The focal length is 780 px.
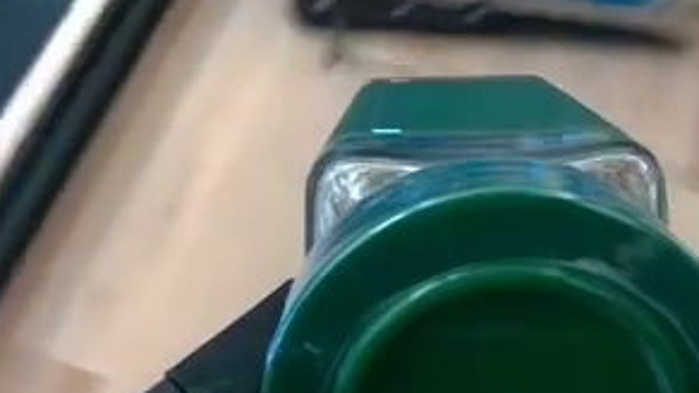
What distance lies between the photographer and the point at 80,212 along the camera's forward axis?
351 millimetres

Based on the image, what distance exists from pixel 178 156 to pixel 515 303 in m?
0.311

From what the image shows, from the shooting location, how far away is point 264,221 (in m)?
0.351

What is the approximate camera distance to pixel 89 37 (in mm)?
370

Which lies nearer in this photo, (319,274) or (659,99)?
(319,274)

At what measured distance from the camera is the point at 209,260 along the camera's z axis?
345mm

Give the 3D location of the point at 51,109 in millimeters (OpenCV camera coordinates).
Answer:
(-132, -39, 357)

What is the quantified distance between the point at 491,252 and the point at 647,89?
361 mm

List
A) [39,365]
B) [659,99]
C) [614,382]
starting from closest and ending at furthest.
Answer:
[614,382]
[39,365]
[659,99]

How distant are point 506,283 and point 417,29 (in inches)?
13.37

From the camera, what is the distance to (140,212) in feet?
1.157

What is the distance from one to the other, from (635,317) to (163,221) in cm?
30.5

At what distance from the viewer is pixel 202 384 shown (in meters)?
0.074

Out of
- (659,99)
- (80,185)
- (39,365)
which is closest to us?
(39,365)

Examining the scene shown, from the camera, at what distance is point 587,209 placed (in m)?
0.066

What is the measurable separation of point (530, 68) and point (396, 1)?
0.077 metres

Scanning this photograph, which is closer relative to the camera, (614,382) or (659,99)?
(614,382)

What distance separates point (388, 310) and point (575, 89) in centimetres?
34.7

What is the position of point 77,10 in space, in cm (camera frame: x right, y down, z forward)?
(-12.9, -8.9, 37.9)

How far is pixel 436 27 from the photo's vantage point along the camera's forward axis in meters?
0.391

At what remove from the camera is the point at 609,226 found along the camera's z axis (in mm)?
66

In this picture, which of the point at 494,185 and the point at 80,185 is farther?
the point at 80,185

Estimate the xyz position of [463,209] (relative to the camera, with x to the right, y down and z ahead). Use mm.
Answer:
(10, 1, 68)
